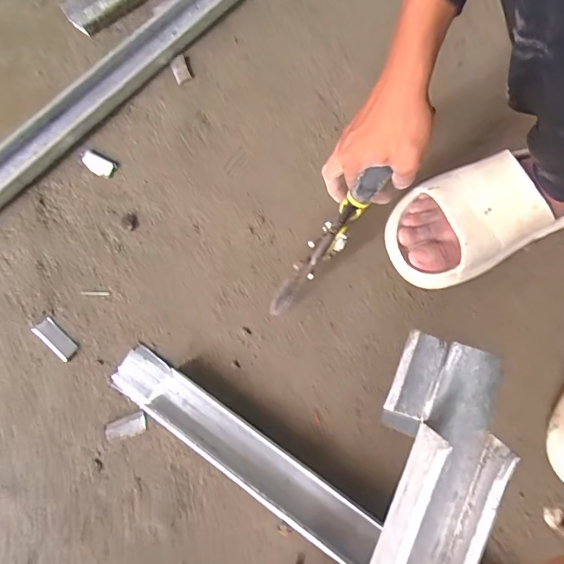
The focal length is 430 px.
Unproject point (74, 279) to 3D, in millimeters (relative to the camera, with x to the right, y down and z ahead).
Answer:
(-230, -3, 480)

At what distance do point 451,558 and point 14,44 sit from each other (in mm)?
749

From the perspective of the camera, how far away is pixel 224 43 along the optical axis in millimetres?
578

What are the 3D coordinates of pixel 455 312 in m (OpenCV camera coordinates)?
(0.188, 0.033, 0.471)

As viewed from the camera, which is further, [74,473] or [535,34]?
[74,473]

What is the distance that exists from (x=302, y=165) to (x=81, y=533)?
0.444 m

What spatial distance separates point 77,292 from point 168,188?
156 mm

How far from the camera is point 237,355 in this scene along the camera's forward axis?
461 mm

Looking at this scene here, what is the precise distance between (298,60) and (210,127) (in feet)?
0.495

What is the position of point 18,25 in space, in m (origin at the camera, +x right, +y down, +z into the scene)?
(-0.362, -0.353, 0.596)

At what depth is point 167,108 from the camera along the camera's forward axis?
1.772 ft

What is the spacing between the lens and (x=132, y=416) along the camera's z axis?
0.434 metres

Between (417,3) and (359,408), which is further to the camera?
(359,408)

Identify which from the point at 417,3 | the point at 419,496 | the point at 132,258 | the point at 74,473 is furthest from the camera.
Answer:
the point at 132,258

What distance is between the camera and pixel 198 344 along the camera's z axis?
46.4cm

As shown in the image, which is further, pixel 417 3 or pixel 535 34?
pixel 417 3

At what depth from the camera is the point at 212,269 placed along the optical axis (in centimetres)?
48.9

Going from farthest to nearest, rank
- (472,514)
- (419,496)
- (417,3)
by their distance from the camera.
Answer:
1. (417,3)
2. (472,514)
3. (419,496)

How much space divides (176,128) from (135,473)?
1.289ft

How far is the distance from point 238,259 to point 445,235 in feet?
0.737

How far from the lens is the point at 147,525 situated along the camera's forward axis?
1.336ft

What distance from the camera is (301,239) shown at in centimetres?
49.0

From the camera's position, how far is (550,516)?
41.0cm
